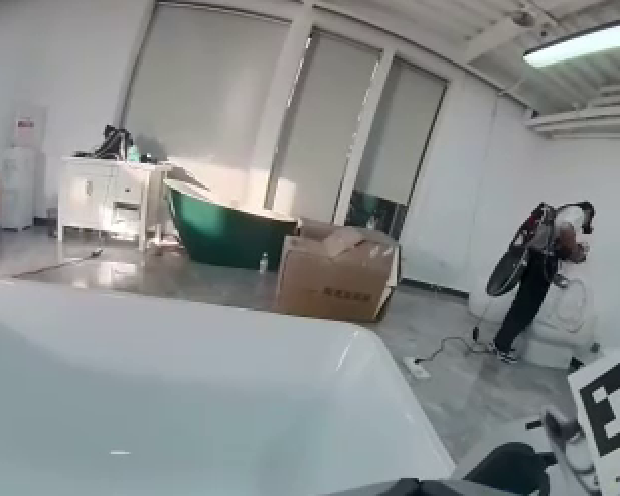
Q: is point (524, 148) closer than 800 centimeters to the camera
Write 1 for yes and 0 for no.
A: 1
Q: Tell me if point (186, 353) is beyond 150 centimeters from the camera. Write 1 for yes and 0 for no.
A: 0
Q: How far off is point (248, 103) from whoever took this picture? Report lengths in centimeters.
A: About 351.6 centimeters.
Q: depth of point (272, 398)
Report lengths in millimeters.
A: Depth: 785 millimeters.
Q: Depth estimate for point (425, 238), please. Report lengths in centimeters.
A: Estimated at 383.7 centimeters.
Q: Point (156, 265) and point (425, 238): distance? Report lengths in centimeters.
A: Somewhere around 304.7 centimeters.
